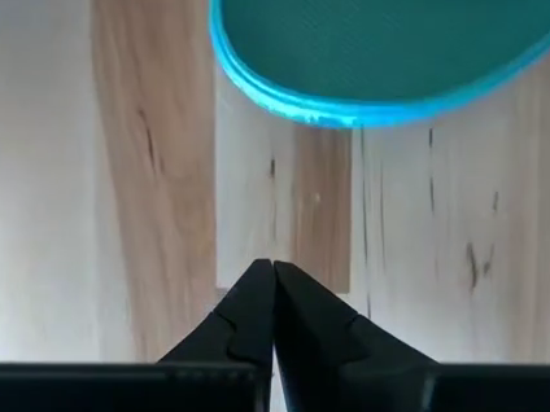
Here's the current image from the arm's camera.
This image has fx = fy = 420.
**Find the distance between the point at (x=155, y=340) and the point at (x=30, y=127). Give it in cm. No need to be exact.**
The actual distance between the point at (x=155, y=340) and the point at (x=30, y=127) is close to 9 centimeters.

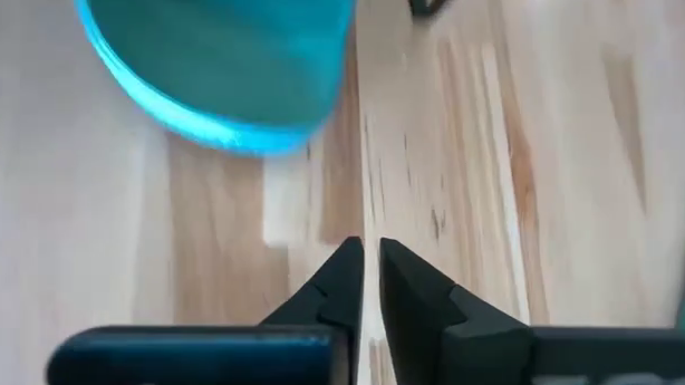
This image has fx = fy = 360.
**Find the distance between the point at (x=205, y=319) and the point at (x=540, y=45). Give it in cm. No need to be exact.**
The actual distance between the point at (x=205, y=319) and the point at (x=540, y=45) is close to 25 centimeters.

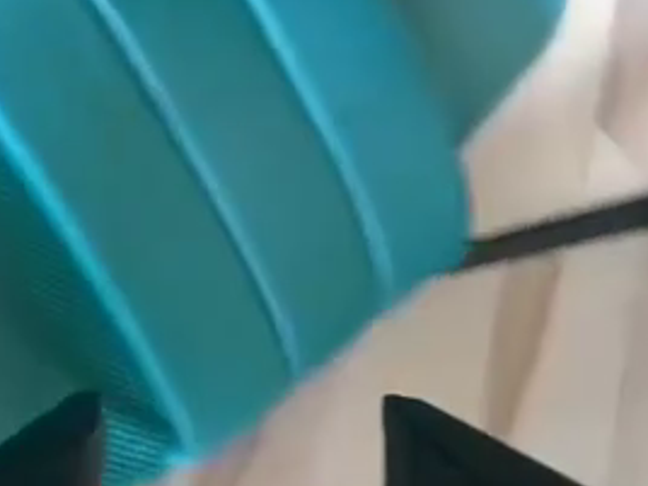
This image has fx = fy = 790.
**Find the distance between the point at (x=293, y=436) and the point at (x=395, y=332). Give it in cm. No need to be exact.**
The actual distance between the point at (x=293, y=436) and the point at (x=395, y=332) is close to 5 centimeters.

